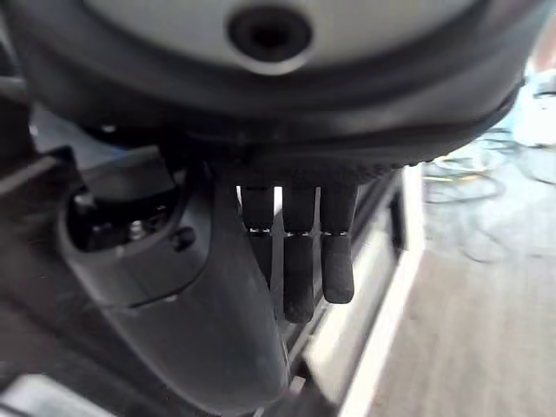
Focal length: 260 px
Which is farther away in this picture, point 62,29 or point 339,222? Use a full sentence. Answer: Of point 62,29 and point 339,222, the more distant from the viewpoint is point 339,222.
Compute the depth difference, point 31,336 minus point 387,120. Answer in cm. Use a full sentence. Answer: Taking point 387,120 as the reference, point 31,336 is farther away by 9.1 cm.
Camera distance of point 164,40 (cm)? Use a full sentence. Answer: The depth of point 164,40 is 4.0 cm.
